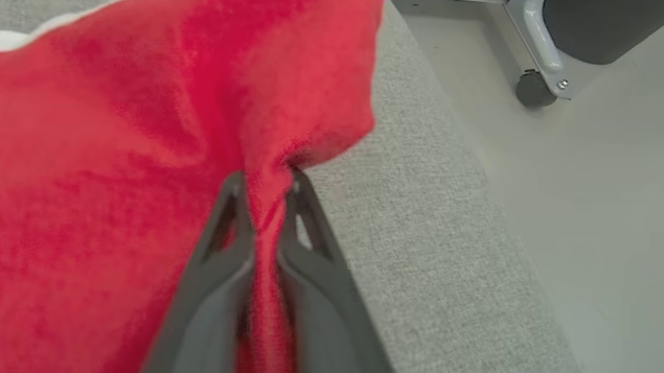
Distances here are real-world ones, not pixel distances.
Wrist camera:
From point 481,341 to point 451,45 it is six hundred eighty millimetres.
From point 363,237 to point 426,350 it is fifty millimetres.
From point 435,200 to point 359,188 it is forty-four millimetres.
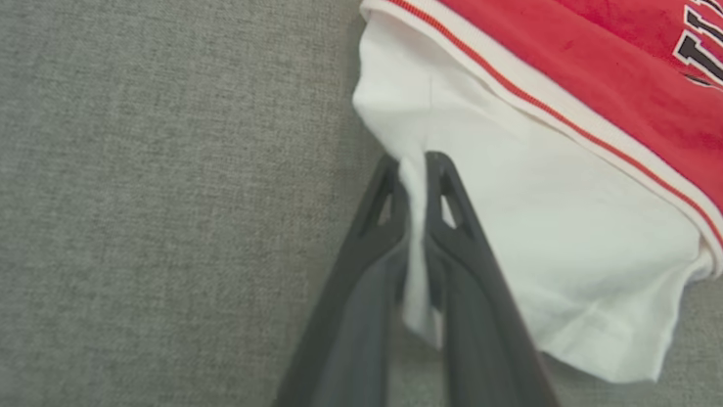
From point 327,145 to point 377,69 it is thirty millimetres.
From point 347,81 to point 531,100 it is sixty-four millimetres.
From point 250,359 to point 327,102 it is seventy-nine millimetres.
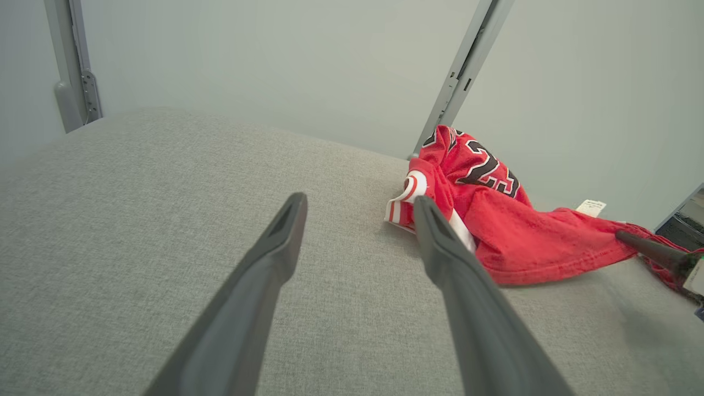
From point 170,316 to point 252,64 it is seven hundred six millimetres.
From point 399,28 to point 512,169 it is five hundred ninety-five millimetres.
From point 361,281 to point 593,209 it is three hundred fifty-three millimetres.
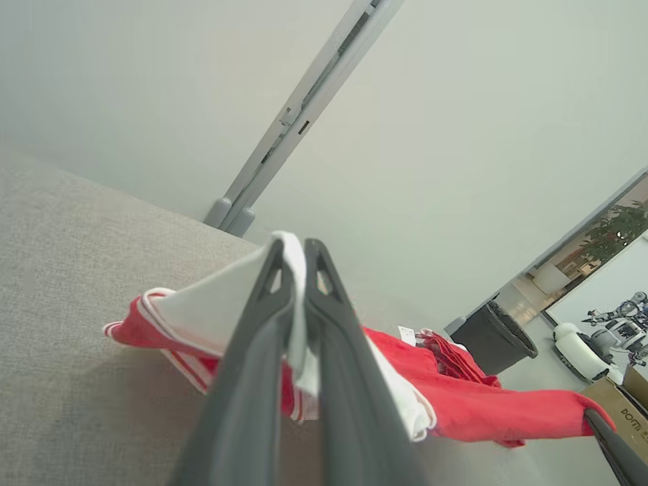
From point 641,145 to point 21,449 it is one thousand five hundred ninety-three millimetres.
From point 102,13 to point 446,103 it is seven hundred forty-four millimetres.
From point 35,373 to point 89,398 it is thirty-seven millimetres.
